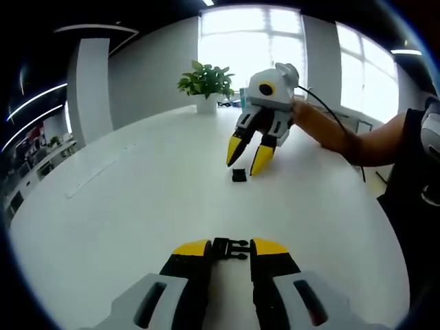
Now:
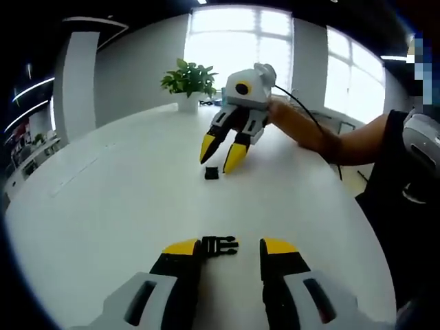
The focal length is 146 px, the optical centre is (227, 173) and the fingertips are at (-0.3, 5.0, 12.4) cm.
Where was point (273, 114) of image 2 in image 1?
[297, 115]
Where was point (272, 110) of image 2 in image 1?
[296, 111]
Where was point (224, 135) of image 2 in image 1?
[250, 137]
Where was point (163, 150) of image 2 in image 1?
[185, 152]
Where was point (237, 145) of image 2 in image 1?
[264, 147]
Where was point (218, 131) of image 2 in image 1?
[243, 133]
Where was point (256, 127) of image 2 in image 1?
[281, 129]
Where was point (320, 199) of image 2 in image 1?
[343, 201]
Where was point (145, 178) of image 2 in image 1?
[166, 181]
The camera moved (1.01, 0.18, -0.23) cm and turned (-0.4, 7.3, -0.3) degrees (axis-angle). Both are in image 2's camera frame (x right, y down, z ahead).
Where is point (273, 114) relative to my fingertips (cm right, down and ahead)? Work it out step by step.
Same point in image 1: (297, 115)
Lens distortion: too large to triangulate
Estimated depth ~ 28.6 cm
Right of the camera ~ 10.1 cm
Down from the camera ~ -12.8 cm
Offset = (right, down, depth) - fingertips = (10.1, -12.8, 28.6) - (-0.3, 5.0, 12.4) = (10.4, -17.8, 16.2) cm
Would the fingertips close on that exact spot? no
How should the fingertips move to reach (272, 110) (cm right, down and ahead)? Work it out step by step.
Same point in image 1: (296, 111)
Lens distortion: too large to triangulate
Estimated depth ~ 27.1 cm
Right of the camera ~ 9.4 cm
Down from the camera ~ -13.1 cm
Offset = (right, down, depth) - fingertips = (9.4, -13.1, 27.1) - (-0.3, 5.0, 12.4) = (9.7, -18.1, 14.7) cm
Would the fingertips close on that exact spot? no
